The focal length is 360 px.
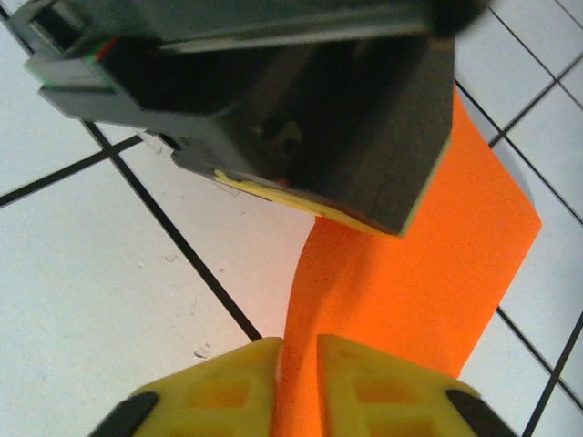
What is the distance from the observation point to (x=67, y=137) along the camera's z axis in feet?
0.442

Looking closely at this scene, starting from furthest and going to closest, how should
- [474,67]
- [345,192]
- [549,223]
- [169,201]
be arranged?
[474,67], [549,223], [169,201], [345,192]

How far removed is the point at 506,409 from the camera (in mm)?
155

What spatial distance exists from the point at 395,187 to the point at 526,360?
0.146 meters

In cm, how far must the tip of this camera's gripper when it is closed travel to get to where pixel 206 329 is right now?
4.7

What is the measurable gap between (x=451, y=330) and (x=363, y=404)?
11.6cm

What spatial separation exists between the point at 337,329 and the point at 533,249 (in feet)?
0.435

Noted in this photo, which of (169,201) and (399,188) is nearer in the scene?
(399,188)

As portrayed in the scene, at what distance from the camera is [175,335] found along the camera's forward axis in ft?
0.402

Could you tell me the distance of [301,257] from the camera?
0.149 metres

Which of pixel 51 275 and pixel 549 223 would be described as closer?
pixel 51 275

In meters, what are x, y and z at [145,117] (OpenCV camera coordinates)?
(-0.024, -0.017, 0.060)

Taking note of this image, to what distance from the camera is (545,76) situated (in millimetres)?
270

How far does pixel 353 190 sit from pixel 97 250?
0.098m

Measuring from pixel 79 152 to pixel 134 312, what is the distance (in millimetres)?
64

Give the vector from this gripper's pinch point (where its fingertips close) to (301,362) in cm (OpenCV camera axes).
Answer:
(0.1, 1.6, 3.6)

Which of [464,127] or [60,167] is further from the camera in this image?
[464,127]

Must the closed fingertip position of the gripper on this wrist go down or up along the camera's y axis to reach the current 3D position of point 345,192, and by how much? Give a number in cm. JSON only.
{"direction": "up", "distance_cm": 4.0}

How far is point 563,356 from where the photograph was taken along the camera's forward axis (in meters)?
0.177

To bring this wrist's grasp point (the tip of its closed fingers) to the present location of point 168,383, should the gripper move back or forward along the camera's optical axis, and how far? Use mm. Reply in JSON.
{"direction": "back", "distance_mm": 25}

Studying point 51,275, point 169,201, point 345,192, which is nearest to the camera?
point 345,192

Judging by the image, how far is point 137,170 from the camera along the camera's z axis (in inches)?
5.47

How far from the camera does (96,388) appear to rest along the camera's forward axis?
110 millimetres

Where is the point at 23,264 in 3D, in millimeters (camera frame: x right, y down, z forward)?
(-87, 14, 115)

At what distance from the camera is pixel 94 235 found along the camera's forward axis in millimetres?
126

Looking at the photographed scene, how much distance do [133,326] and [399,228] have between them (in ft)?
0.301

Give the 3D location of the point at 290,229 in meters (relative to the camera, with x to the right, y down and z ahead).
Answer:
(0.000, 0.003, 0.152)
